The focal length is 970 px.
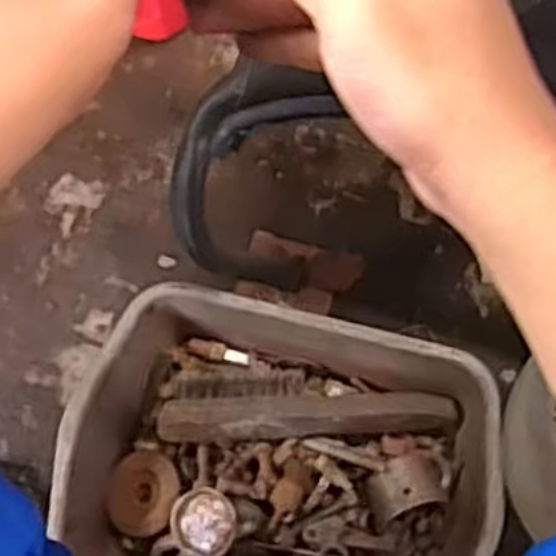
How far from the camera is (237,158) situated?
0.97 metres

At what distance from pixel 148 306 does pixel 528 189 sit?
0.58 metres

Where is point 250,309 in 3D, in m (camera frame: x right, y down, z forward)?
(-0.023, 0.026, 0.829)

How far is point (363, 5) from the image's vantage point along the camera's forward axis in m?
0.29

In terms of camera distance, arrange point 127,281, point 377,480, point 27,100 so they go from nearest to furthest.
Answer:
point 27,100 → point 377,480 → point 127,281

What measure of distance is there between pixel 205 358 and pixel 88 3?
58.0 centimetres

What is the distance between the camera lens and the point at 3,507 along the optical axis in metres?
0.48

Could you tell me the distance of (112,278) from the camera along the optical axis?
959 millimetres

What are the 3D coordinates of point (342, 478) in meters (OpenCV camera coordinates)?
(0.054, 0.166, 0.810)

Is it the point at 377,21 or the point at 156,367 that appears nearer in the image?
the point at 377,21

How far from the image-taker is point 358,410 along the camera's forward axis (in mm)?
829

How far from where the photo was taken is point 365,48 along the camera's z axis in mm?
296

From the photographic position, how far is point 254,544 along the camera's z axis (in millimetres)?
821

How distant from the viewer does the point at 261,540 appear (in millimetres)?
815

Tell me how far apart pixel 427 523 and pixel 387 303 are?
0.22 metres

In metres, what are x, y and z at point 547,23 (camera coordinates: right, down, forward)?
(0.178, -0.168, 0.625)

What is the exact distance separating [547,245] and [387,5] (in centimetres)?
8.8

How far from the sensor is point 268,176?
0.97 m

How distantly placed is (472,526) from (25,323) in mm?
463

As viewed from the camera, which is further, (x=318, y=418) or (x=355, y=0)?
(x=318, y=418)

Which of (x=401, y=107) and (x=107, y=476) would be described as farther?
(x=107, y=476)

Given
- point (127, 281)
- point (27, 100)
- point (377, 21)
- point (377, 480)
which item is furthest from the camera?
point (127, 281)

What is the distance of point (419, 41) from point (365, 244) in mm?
655
